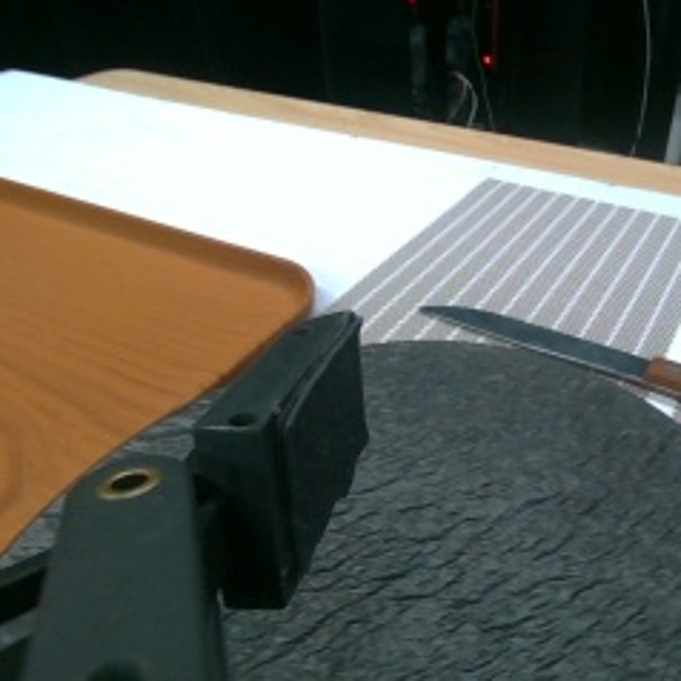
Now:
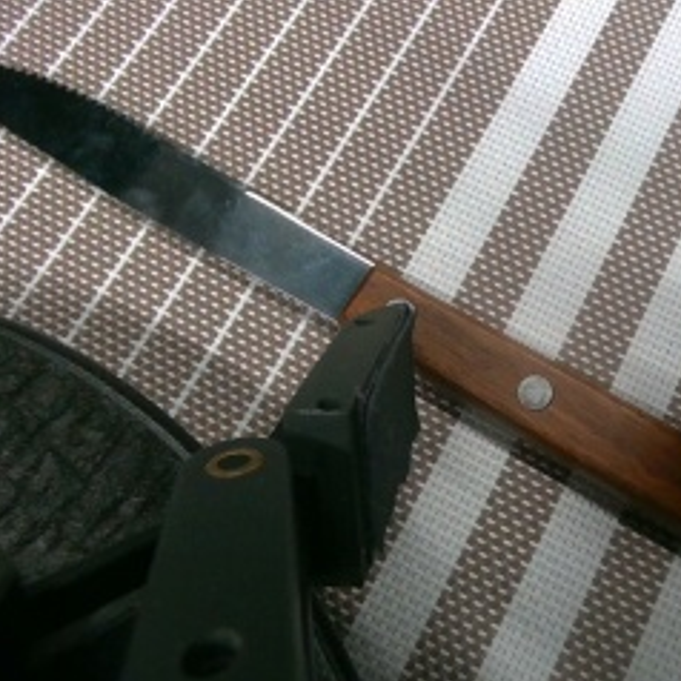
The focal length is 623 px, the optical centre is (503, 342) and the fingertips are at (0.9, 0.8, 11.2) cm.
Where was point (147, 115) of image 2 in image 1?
[526, 318]
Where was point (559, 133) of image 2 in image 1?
out of view
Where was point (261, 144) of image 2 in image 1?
[583, 324]
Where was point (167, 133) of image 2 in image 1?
[539, 323]
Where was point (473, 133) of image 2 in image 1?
[679, 315]
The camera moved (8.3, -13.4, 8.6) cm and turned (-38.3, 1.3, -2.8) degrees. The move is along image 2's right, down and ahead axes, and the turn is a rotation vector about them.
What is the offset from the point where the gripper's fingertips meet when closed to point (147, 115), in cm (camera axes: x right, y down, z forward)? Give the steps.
Same point in image 1: (526, 318)
Lens distortion: small
Corrected for the turn = (526, 318) rotated by (38.3, -1.3, 2.8) degrees = (530, -188)
Disparity in x = 530 - 147 = 383 px
Pixels from centre = 530 - 503 = 27 px
Depth = (focal length × move right - pixels from centre × move ahead) / disparity = (623 × 8.3 - 27 × 8.6) / 383 = (5170.9 - 232.2) / 383 = 4938.7 / 383 = 12.9 cm
Right of the camera = (x - centre x) × depth / focal length = (147 - 503) × 12.9 / 623 = -7.4 cm
Down from the camera = (y - centre y) × depth / focal length = (115 - 342) × 12.9 / 623 = -4.7 cm
From the fingertips = (right, down, depth) - fingertips = (-7.4, -4.7, 12.9) - (0.9, 0.8, 11.2) = (-8.3, -5.5, 1.7) cm
Between the fingers? no
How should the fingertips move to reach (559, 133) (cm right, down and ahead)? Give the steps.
Same point in image 1: out of view, so can't triangulate
Estimated depth ≈ 12.6 cm
Right of the camera = (x - centre x) × depth / focal length = (559 - 503) × 12.6 / 623 = 1.1 cm
Down from the camera = (y - centre y) × depth / focal length = (133 - 342) × 12.6 / 623 = -4.2 cm
From the fingertips = (right, down, depth) - fingertips = (1.1, -4.2, 12.6) - (0.9, 0.8, 11.2) = (0.2, -5.0, 1.4) cm
Between the fingers? no
